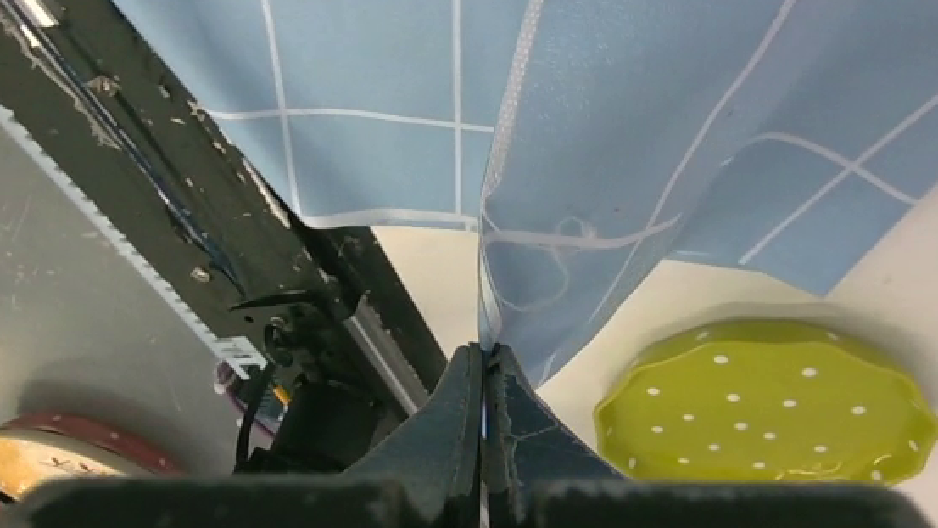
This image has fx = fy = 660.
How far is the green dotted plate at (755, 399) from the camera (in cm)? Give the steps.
Real size ≈ 17.4 cm
Edges: (604, 400), (925, 403)
Size in the image = sqrt((925 - 604)^2 + (403 - 400)^2) = 321 px
Distance from the camera = focal length * real size / size in the image = 660 * 17.4 / 321 = 35.8 cm
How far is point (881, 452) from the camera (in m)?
0.407
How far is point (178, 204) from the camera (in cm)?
36.9
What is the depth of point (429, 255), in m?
0.369
